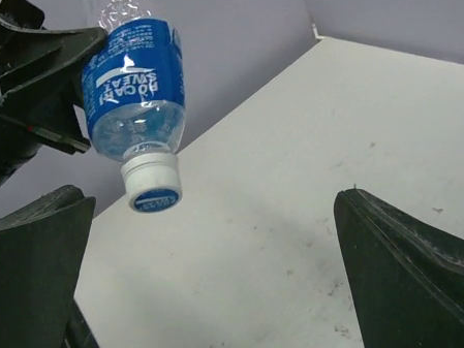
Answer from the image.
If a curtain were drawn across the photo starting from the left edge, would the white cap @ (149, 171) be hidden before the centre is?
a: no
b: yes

b

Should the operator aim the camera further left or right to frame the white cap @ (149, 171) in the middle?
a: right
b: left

b

